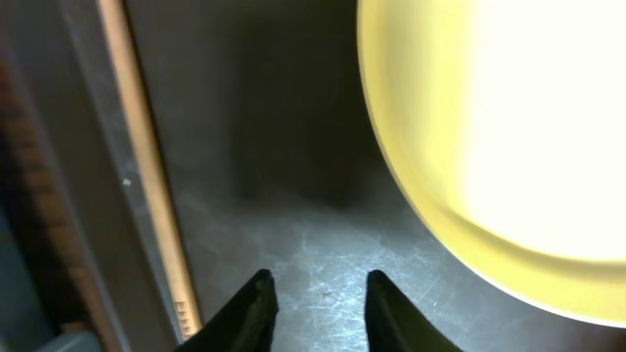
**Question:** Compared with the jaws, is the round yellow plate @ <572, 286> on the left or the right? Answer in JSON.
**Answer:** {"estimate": "right"}

